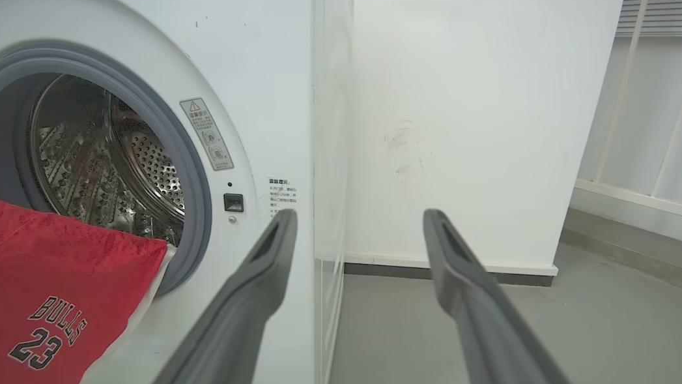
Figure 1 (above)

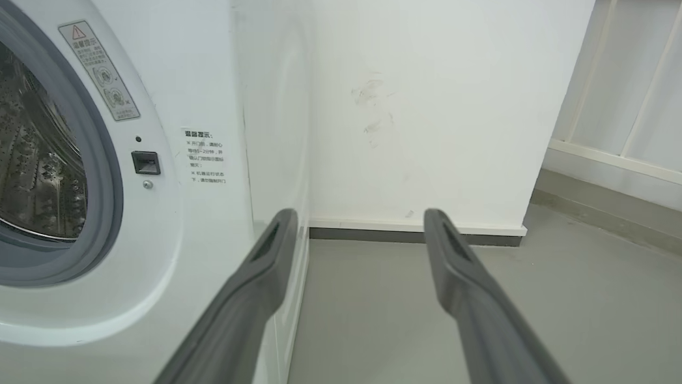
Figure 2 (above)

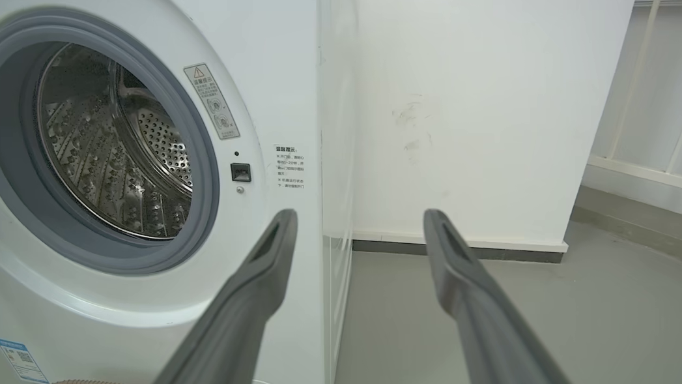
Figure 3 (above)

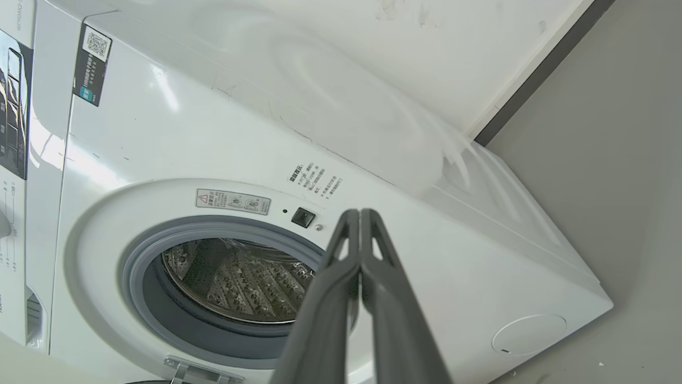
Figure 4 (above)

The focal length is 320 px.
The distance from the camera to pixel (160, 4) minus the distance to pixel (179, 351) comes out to -19.0 cm.
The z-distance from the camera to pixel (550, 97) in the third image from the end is 83.5 cm.
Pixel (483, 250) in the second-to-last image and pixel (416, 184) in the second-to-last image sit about 31.4 cm from each other.
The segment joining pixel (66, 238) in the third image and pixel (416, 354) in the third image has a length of 69.4 cm.
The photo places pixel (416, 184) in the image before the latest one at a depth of 98.5 cm.
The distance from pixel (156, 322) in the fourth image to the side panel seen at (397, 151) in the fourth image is 45.6 cm.
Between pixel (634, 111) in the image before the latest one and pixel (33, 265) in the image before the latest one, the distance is 187.9 cm.
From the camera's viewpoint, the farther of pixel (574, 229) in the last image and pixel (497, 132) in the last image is pixel (497, 132) in the last image.
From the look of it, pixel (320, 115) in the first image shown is 36.6 cm from the camera.
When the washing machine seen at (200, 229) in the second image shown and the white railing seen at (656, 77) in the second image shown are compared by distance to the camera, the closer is the washing machine.
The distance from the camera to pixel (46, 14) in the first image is 34.5 cm.
